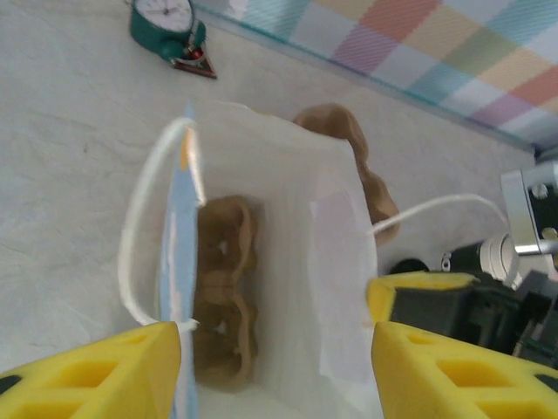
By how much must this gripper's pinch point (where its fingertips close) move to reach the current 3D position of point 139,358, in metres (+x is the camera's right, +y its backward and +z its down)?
(-0.028, 0.024, -0.005)

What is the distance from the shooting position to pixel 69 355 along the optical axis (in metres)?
0.070

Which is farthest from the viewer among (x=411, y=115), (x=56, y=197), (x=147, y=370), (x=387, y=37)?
(x=411, y=115)

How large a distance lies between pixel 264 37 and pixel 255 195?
1.121 ft

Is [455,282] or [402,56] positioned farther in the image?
[402,56]

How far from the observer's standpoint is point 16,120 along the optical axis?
1.338 feet

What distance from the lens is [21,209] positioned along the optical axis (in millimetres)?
388

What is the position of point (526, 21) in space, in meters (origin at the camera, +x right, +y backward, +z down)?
(0.390, -0.525, -0.292)

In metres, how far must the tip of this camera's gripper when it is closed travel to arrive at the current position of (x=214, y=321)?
0.353

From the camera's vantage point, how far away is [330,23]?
56.5 cm

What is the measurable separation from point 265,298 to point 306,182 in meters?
0.155

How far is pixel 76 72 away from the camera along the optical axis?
44.8 cm

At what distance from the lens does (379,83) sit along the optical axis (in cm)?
67.1

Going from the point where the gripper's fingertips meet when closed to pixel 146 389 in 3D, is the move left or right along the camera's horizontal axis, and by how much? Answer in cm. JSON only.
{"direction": "left", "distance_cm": 2.7}

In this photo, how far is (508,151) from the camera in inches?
29.91

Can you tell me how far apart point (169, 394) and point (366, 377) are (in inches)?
6.82

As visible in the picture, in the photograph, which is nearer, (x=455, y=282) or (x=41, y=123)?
(x=455, y=282)

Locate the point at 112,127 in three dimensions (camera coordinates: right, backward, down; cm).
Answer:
(-21.2, -44.8, -10.9)

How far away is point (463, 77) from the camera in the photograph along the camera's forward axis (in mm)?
646

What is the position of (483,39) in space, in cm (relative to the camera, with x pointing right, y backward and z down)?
(34.9, -56.4, -28.4)

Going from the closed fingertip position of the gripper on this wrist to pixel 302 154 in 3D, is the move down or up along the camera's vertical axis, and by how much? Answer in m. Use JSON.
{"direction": "up", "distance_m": 0.081}

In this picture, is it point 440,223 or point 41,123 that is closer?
point 41,123

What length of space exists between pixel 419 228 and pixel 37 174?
580mm

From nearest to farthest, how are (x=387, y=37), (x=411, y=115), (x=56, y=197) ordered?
1. (x=56, y=197)
2. (x=387, y=37)
3. (x=411, y=115)

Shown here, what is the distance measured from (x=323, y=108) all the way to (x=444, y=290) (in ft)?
1.190

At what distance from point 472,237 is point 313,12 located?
49.9 centimetres

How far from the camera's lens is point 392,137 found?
2.082ft
